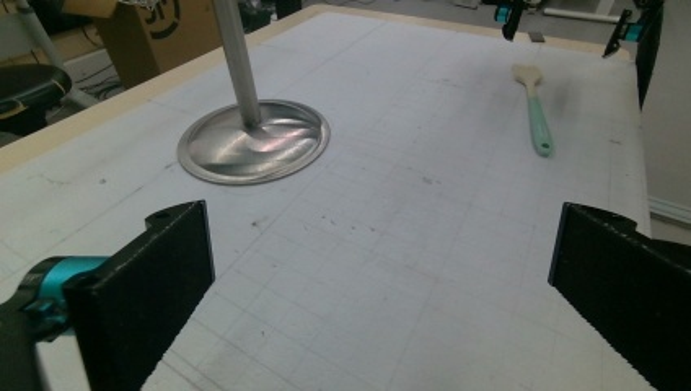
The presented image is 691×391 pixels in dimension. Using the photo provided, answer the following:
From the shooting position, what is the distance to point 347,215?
273 millimetres

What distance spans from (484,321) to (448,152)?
16.9 centimetres

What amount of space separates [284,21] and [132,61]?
49.34 inches

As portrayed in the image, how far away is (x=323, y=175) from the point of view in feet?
1.015

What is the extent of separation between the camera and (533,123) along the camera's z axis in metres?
0.357

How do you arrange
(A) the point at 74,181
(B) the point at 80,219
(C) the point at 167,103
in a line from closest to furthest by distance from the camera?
1. (B) the point at 80,219
2. (A) the point at 74,181
3. (C) the point at 167,103

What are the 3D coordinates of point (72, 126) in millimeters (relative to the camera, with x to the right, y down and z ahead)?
(-297, -75, 381)

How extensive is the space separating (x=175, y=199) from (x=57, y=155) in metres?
0.153

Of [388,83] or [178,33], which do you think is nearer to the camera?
[388,83]

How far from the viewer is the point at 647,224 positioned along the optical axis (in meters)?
0.261

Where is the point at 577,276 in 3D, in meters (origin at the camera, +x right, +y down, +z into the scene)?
(0.058, 0.020, 0.087)

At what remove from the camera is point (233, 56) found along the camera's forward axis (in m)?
0.295

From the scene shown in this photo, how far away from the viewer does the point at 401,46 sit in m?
0.528

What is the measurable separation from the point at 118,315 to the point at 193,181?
266mm

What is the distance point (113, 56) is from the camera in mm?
1594

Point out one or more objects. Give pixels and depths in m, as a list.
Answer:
- brush [535, 105]: 0.382 m

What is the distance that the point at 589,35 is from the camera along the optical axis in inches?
87.48

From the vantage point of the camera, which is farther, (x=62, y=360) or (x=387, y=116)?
(x=387, y=116)
